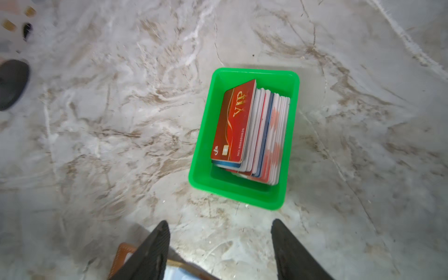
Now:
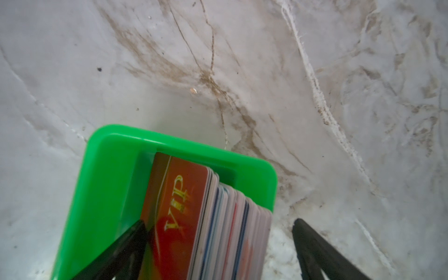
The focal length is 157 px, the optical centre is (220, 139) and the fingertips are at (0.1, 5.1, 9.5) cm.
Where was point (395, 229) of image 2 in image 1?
out of view
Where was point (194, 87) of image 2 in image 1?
[303, 55]
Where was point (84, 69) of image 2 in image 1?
[246, 56]
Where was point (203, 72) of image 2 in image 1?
[308, 47]
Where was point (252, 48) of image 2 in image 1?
[343, 27]
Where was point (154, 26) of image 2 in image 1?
[279, 31]
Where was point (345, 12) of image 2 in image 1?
out of view
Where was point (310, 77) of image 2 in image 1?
[400, 35]
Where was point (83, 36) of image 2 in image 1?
[246, 43]
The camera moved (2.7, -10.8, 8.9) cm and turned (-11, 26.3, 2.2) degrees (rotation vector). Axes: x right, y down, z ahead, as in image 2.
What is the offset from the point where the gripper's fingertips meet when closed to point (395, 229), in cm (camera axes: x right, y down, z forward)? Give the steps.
Same point in image 1: out of view, so can't triangulate
Depth by eye: about 15.6 cm
Right of the camera: about 17.4 cm
Down from the camera: about 8.4 cm
Offset = (right, down, depth) - fingertips = (17.4, 8.4, 15.6) - (0.1, 5.1, 9.5) = (17.3, 3.3, 6.1) cm
Would closing now pinch that exact spot? no
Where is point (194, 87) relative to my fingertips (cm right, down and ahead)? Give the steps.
Same point in image 1: (303, 55)
Lens distortion: small, but non-square pixels can throw off triangulation
Depth by eye: about 12.1 cm
Right of the camera: about -2.0 cm
Down from the camera: about -3.7 cm
Offset = (right, down, depth) - fingertips = (-2.0, -3.7, 12.1) - (0.1, 5.1, 9.5) = (-2.1, -8.8, 2.6) cm
Would closing now pinch that exact spot? no
